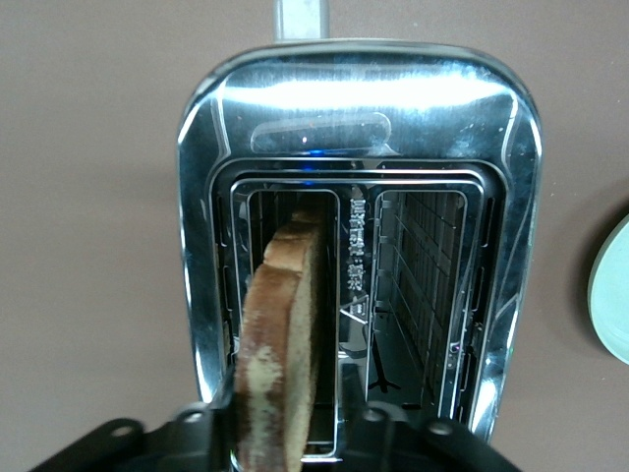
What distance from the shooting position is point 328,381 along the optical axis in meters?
0.189

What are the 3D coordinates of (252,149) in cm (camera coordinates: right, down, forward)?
(-2.5, -3.4, 14.5)

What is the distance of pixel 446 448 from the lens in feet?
0.322

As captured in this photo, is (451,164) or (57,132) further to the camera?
(57,132)

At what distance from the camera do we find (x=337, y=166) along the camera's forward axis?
0.146m

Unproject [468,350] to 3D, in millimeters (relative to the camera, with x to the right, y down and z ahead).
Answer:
(70, 51, 176)

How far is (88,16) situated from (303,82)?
0.851 feet

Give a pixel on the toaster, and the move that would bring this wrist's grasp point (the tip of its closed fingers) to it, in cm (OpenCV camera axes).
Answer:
(358, 108), offset (2.5, -11.1, -2.5)

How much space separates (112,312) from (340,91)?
1.127ft

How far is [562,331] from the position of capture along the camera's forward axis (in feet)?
1.250

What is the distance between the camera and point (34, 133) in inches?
12.66

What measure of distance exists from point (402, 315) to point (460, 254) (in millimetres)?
137

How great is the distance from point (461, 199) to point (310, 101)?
72 millimetres

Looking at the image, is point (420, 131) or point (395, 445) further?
point (420, 131)

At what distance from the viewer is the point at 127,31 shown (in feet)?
0.972

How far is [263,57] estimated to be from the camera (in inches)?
5.43

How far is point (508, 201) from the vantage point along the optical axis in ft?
0.500
